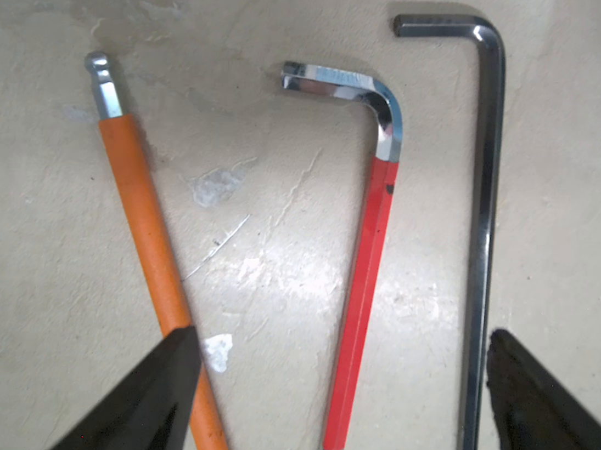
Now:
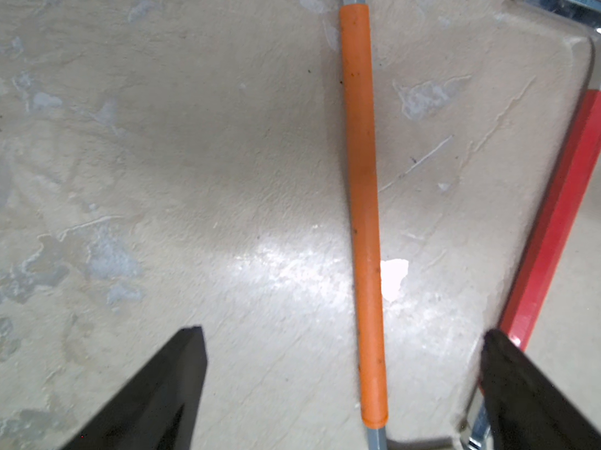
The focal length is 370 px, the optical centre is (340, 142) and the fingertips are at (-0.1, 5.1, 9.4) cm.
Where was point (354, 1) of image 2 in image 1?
[111, 114]
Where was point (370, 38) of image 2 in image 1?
[144, 141]
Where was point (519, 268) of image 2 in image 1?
[341, 324]
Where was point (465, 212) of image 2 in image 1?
[278, 281]
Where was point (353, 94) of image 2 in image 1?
[127, 201]
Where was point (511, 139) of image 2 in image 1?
[309, 208]
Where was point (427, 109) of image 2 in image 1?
[219, 194]
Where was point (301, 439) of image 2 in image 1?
out of view
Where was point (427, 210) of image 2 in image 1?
[239, 285]
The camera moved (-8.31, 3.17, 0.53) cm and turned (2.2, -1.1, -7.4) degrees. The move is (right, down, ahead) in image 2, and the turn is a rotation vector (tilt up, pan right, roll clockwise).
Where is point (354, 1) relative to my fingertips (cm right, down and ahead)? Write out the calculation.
In image 1: (111, 114)
Lens distortion: small
Corrected for the turn = (111, 114) rotated by (-2.2, 1.1, 7.4) degrees = (126, 100)
Parallax in x = 126 - 354 = -228 px
Pixels from centre = 126 - 340 = -214 px
Depth = (focal length × move right - pixels from centre × move ahead) / parallax = (370 × (-8.31) - (-214) × 0.53) / (-228) = (-3074.7 - (-113.42)) / (-228) = -2961.28 / (-228) = 13.0 cm
Right of the camera ≈ 0.5 cm
Down from the camera ≈ -4.6 cm
From the fingertips = (right, down, depth) - fingertips = (0.5, -4.6, 13.0) - (-0.1, 5.1, 9.4) = (0.6, -9.7, 3.6) cm
Is that point where the fingertips would close? no
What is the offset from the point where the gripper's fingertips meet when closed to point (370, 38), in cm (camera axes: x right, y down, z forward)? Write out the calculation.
In image 1: (144, 141)
Lens distortion: small
Corrected for the turn = (144, 141) rotated by (-2.2, 1.1, 7.4) degrees = (154, 131)
Parallax in x = 154 - 370 = -216 px
Pixels from centre = 154 - 340 = -186 px
Depth = (focal length × move right - pixels from centre × move ahead) / parallax = (370 × (-8.31) - (-186) × 0.53) / (-216) = (-3074.7 - (-98.58)) / (-216) = -2976.12 / (-216) = 13.8 cm
Right of the camera ≈ 1.1 cm
Down from the camera ≈ -3.6 cm
From the fingertips = (right, down, depth) - fingertips = (1.1, -3.6, 13.8) - (-0.1, 5.1, 9.4) = (1.2, -8.7, 4.4) cm
Is that point where the fingertips would close? no
